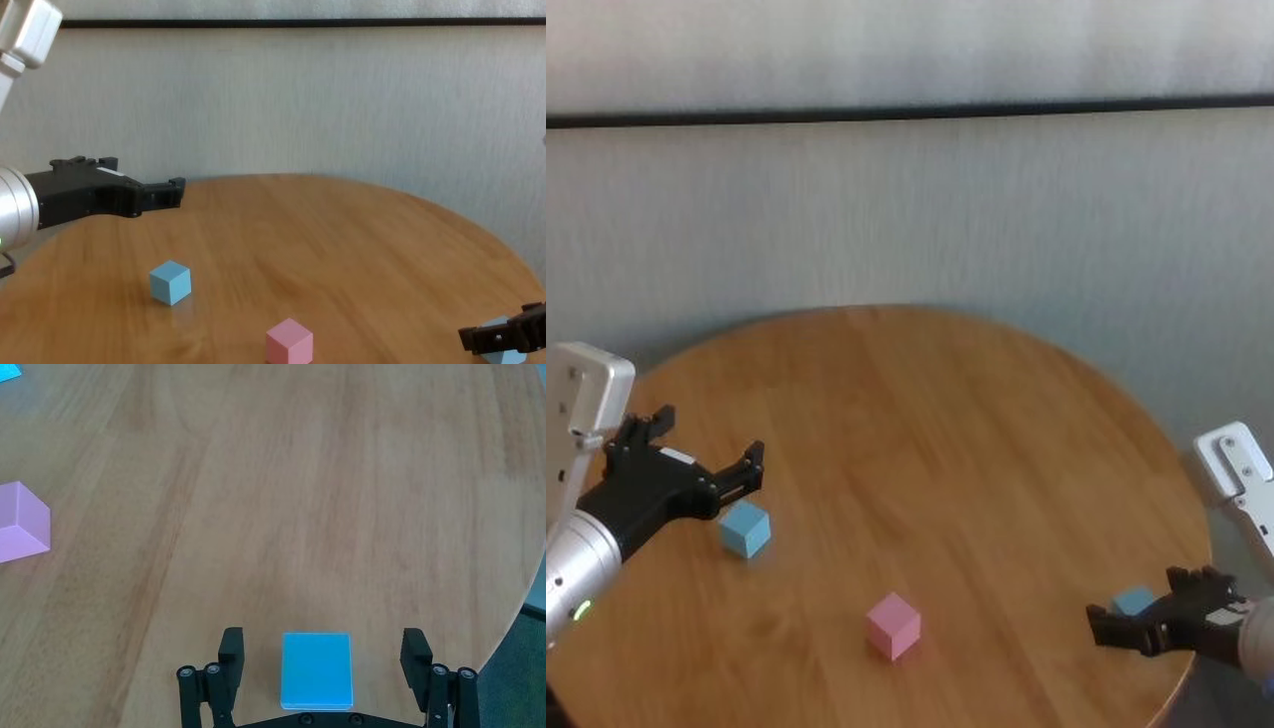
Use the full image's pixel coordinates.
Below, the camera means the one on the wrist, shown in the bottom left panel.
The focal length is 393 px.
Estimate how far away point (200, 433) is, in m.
0.268
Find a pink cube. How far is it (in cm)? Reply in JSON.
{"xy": [16, 521], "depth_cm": 20.1}
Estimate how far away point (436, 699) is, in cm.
12.9
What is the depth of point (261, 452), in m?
0.260
